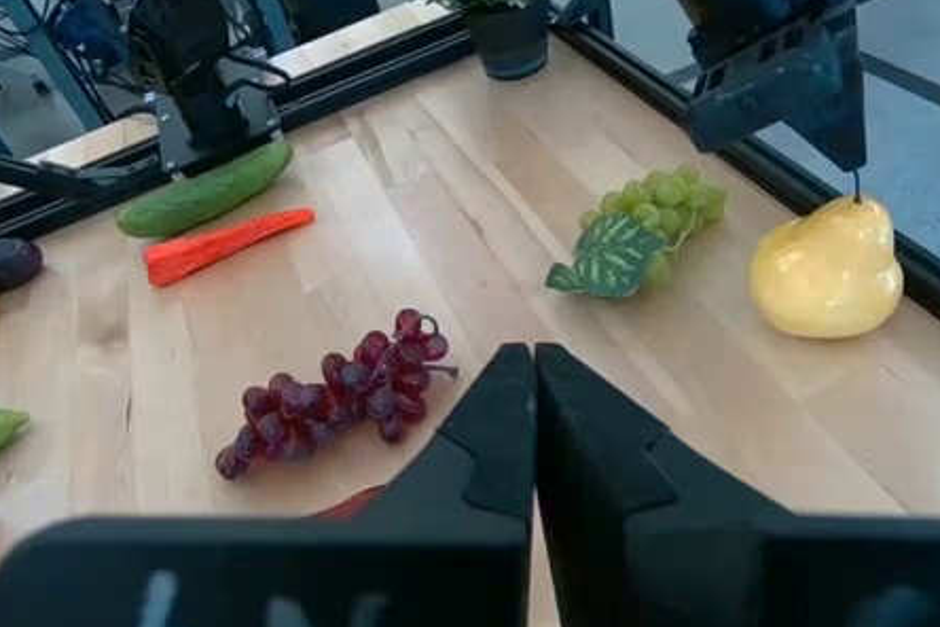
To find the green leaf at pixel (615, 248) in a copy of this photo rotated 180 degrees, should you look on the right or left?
left
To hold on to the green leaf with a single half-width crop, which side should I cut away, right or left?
left
